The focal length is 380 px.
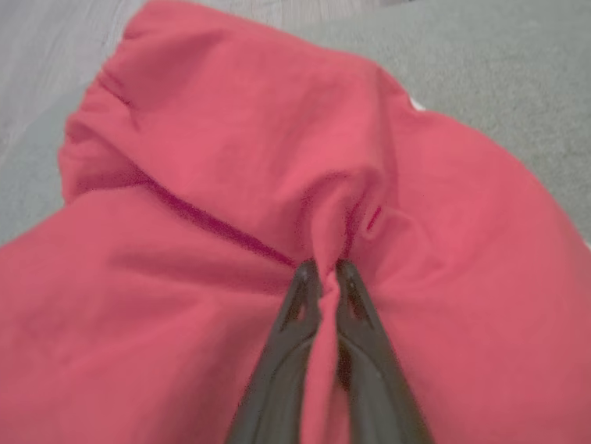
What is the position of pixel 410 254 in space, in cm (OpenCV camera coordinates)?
(3.1, 0.9, 10.1)

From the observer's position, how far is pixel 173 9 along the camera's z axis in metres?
0.116

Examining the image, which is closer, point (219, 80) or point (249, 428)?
point (249, 428)

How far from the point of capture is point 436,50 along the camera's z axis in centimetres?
21.1

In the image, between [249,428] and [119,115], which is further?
[119,115]

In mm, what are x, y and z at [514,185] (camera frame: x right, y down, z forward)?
(62, -10, 103)

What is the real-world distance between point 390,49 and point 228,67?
142mm

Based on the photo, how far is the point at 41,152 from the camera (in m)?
0.254

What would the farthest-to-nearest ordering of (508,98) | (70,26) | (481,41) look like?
(70,26), (481,41), (508,98)

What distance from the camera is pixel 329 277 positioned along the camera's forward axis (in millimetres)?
96

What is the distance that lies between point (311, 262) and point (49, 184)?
19.8cm

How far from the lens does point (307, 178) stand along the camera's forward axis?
0.102 metres

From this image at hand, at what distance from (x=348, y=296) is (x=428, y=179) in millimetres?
47

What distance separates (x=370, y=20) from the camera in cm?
24.4

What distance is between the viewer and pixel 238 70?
11.2 centimetres

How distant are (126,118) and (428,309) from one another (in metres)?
0.102

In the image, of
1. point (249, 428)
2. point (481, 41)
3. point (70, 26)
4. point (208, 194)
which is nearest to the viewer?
point (249, 428)

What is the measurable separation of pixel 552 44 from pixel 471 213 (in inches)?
6.16

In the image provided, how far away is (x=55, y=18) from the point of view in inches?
44.01

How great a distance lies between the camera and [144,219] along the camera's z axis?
0.381ft

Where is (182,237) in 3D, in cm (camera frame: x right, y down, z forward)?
(-3.2, 0.5, 11.1)

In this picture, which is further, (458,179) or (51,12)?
(51,12)
